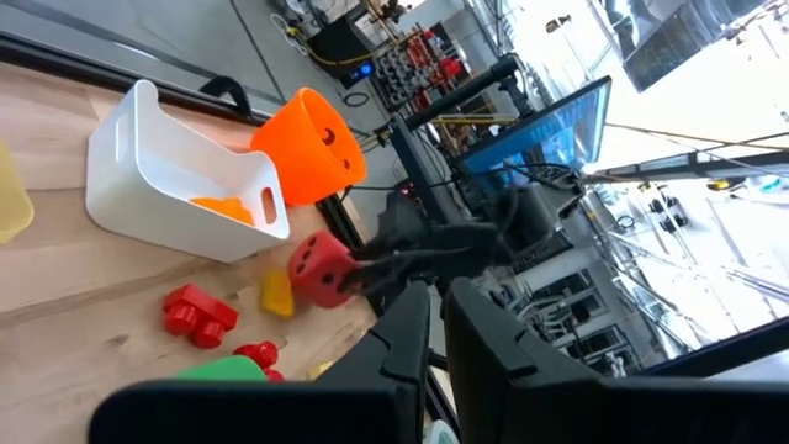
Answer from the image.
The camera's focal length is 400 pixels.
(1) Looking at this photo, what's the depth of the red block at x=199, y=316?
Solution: 382 millimeters
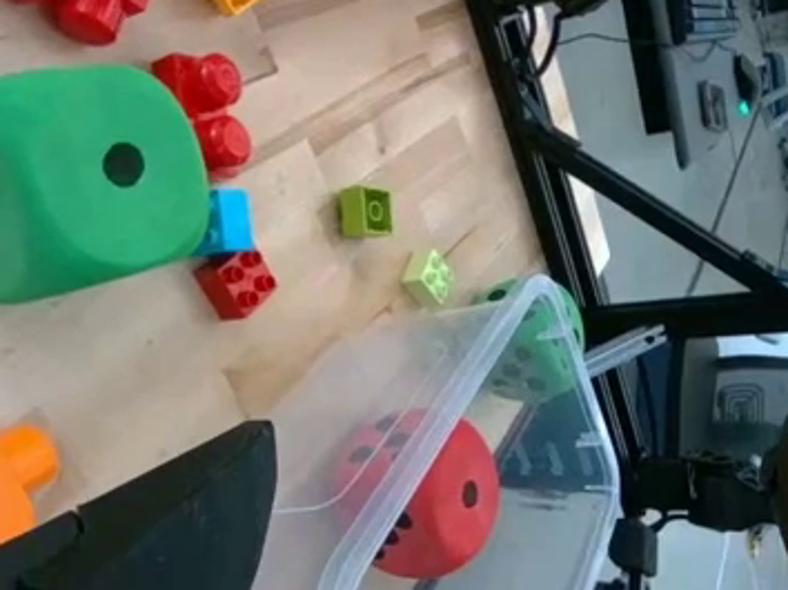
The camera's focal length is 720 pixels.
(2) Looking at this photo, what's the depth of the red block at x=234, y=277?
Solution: 383 millimeters
